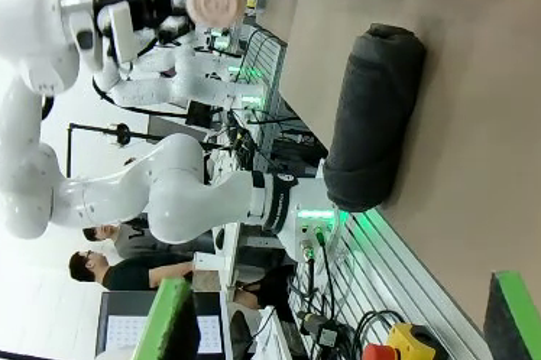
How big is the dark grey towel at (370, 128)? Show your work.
Physical span ≈ 20.7 cm
Edges: (352, 212), (393, 28)
Span in the image = √((393 − 352)² + (212 − 28)²) = 189 px
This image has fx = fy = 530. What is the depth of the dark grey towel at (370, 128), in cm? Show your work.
Distance from the camera = focal length × physical span ÷ span in the image = 530 × 20.7 ÷ 189 = 58.0 cm
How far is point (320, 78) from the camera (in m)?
0.924
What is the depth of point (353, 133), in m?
0.560
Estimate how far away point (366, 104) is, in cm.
54.9
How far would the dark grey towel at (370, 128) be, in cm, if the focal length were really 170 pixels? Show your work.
Distance from the camera = focal length × physical span ÷ span in the image = 170 × 20.7 ÷ 189 = 18.6 cm
